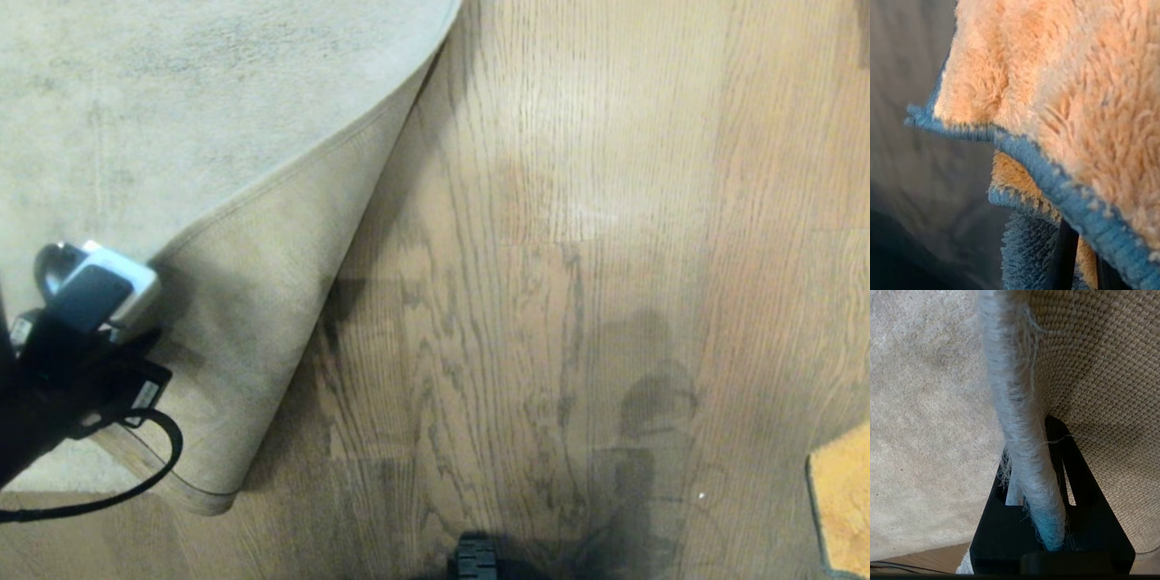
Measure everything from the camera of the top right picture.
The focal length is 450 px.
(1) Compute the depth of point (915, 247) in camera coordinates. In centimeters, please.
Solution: About 54.9 centimeters
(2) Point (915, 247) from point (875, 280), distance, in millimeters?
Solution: About 119 millimeters
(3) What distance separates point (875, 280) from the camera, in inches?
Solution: About 17.0 inches
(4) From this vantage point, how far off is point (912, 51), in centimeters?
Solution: About 43.1 centimeters
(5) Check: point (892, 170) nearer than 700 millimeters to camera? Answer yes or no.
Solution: Yes
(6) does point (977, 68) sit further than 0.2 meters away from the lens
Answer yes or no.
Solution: No
